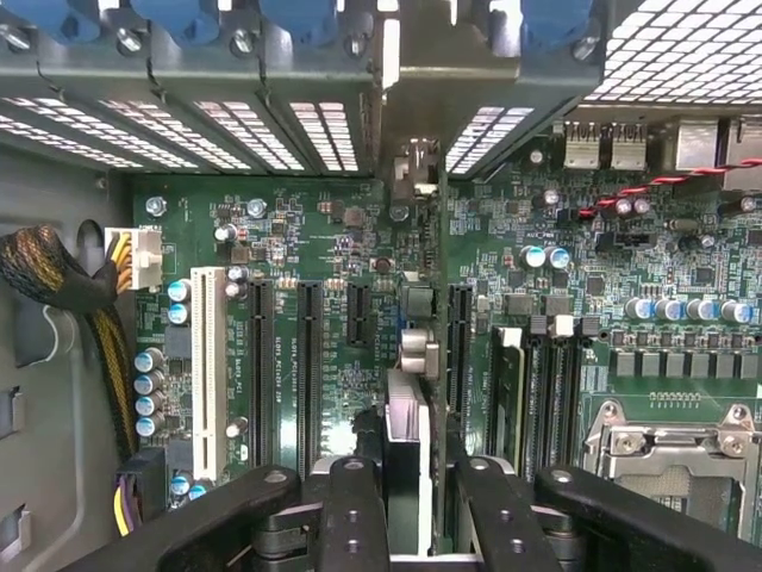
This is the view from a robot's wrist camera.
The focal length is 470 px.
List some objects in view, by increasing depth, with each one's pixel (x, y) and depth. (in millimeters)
- blue plastic clip: [548, 25], 75 mm
- white power connector: [145, 243], 178 mm
- white expansion slot: [208, 300], 182 mm
- blue silver capacitor: [179, 291], 186 mm
- blue silver capacitor: [179, 314], 187 mm
- black expansion slot: [360, 329], 188 mm
- blue silver capacitor: [556, 257], 188 mm
- black expansion slot: [460, 296], 188 mm
- blue silver capacitor: [147, 360], 190 mm
- blue silver capacitor: [145, 384], 190 mm
- blue silver capacitor: [145, 427], 191 mm
- blue silver capacitor: [147, 405], 191 mm
- black expansion slot: [310, 293], 191 mm
- green circuit board: [288, 232], 192 mm
- blue silver capacitor: [181, 483], 194 mm
- blue silver capacitor: [201, 487], 195 mm
- black expansion slot: [262, 433], 197 mm

